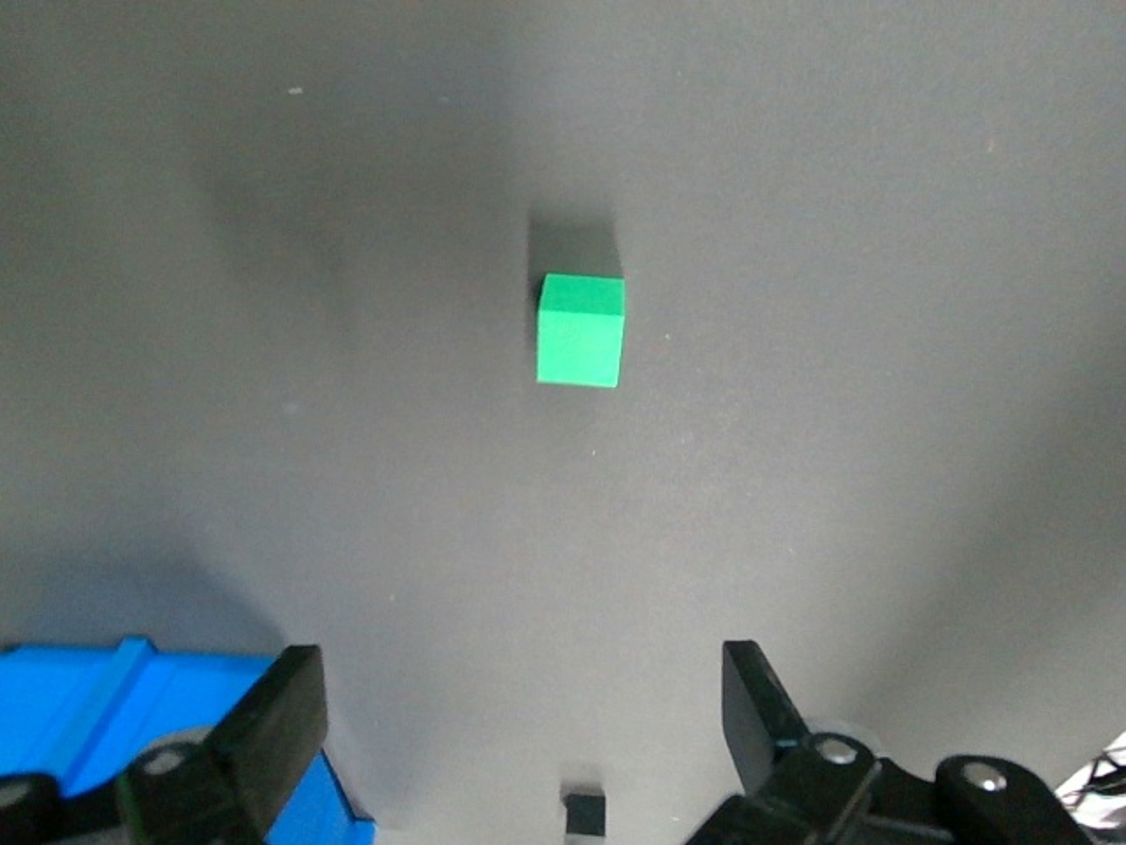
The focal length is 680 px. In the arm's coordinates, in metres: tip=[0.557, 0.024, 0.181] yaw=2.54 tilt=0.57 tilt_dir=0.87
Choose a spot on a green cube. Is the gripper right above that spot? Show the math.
Green cube: pixel (581, 307)
Where the gripper would land: (563, 356)
Error right in the image ≈ 0.007 m
Error up in the image ≈ 0.021 m
Image right, in the arm's axes = (cos(yaw), sin(yaw)) = (cos(2.54), sin(2.54)) = (-0.824, 0.566)
Image up, in the arm's axes = (-sin(yaw), cos(yaw)) = (-0.566, -0.824)
Move = error right · image right + error up · image up = 0.007 · (-0.824, 0.566) + 0.021 · (-0.566, -0.824) = (-0.018, -0.013) m
New position = tip + move = (0.557, 0.024) + (-0.018, -0.013) = (0.539, 0.011) m
Length of the move = √((-0.018)² + (-0.013)²) = 0.022 m
Lined up (within 0.02 m)? 0.022 ≥ 0.02, so no
